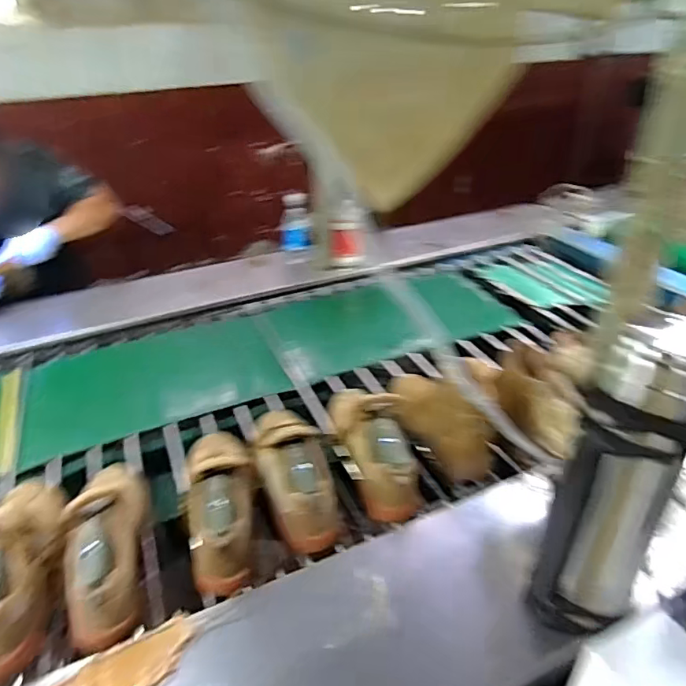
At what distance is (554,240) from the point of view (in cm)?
176.1

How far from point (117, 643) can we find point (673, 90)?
90.2 cm

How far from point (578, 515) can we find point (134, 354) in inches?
41.19

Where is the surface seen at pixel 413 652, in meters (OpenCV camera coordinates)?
(0.082, 0.366, 0.642)

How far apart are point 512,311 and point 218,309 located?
802 mm

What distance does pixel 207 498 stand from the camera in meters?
0.746

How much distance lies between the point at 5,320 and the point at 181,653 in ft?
3.540

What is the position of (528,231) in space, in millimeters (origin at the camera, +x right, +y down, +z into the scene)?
(640, -389, 1800)

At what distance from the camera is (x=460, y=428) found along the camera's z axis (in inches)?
36.31

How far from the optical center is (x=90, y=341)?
126.4cm

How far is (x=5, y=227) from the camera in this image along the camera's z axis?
138.0cm

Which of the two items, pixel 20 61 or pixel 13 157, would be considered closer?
pixel 20 61

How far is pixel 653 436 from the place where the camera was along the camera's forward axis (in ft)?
1.688

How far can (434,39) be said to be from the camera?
39.0 centimetres

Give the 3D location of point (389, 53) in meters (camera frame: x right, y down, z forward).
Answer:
(0.036, -0.226, 0.396)

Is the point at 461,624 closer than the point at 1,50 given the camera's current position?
Yes

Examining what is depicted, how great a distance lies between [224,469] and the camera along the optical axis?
2.556ft

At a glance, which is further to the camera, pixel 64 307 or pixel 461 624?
pixel 64 307

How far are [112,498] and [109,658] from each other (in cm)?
19.9

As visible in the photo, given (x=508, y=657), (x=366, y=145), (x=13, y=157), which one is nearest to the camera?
(x=366, y=145)

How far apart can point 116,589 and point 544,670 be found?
525mm

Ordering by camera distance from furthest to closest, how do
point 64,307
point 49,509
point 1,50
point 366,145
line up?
1. point 64,307
2. point 1,50
3. point 49,509
4. point 366,145

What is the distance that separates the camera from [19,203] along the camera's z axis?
138.9 centimetres
